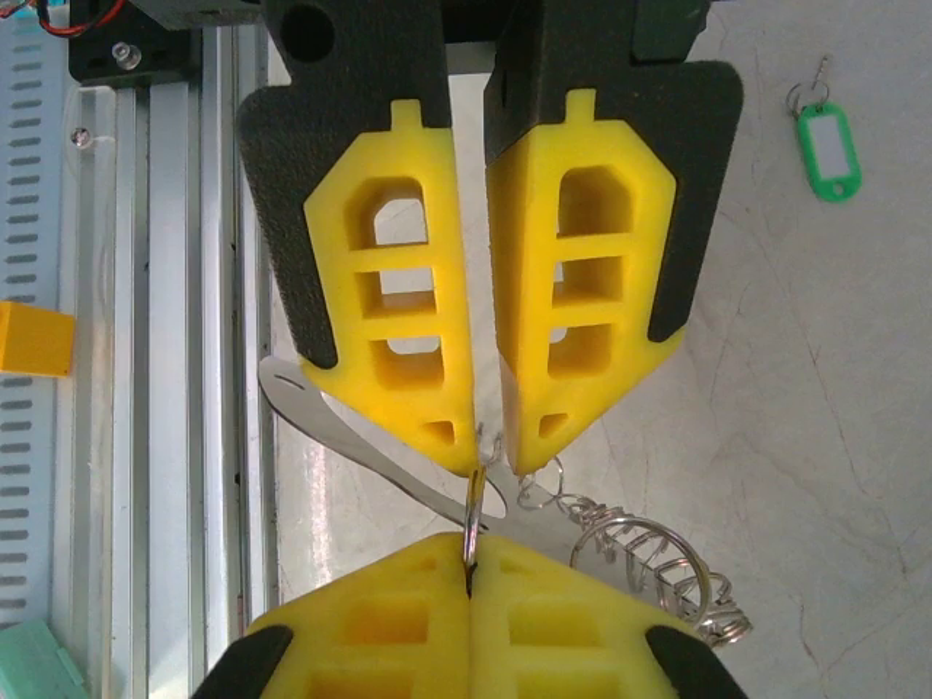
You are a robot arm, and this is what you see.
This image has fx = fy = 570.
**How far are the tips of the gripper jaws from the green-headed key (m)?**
0.278

